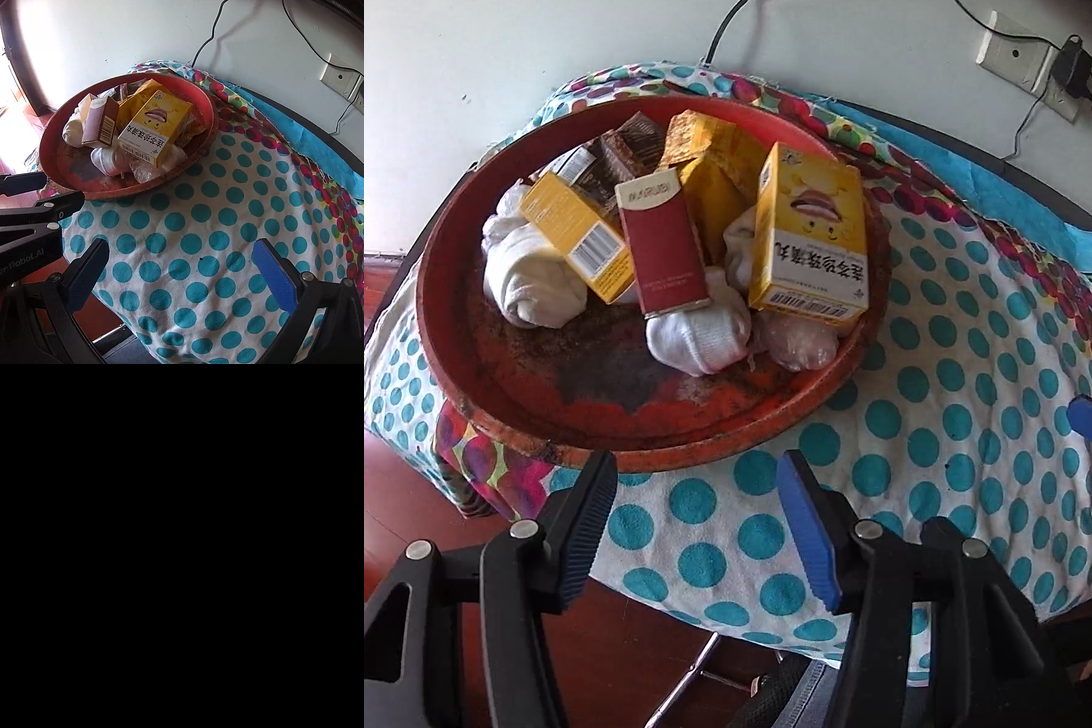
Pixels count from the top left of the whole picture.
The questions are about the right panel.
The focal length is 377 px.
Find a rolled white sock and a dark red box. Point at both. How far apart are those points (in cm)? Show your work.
Rolled white sock: at (700, 337), depth ≈ 18.1 cm
Dark red box: at (666, 252), depth ≈ 15.2 cm
Difference across the image ≈ 3.7 cm
Depth difference = 18.1 − 15.2 = 2.9 cm
Distance = √(difference across the image² + depth difference²) = √(3.7² + 2.9²) = 4.7 cm
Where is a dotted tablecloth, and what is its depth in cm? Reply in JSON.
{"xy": [947, 398], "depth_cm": 20.4}
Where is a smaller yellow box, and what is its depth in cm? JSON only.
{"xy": [580, 236], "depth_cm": 18.5}
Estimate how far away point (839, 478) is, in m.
0.188
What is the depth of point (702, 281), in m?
0.152
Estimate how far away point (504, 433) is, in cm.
16.1
